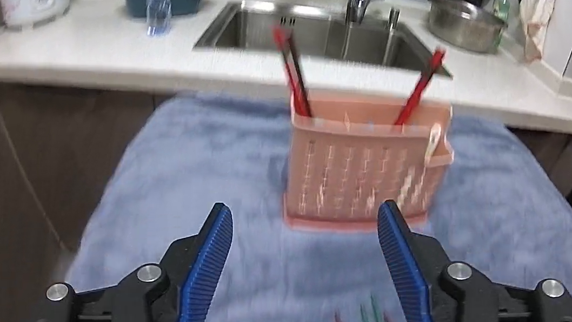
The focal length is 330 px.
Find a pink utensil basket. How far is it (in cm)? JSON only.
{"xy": [365, 169], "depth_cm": 33.4}
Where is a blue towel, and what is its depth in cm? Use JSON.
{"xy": [205, 179], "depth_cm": 42.8}
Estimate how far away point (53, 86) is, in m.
0.575
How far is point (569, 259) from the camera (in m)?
0.326
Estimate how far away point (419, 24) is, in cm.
105.9
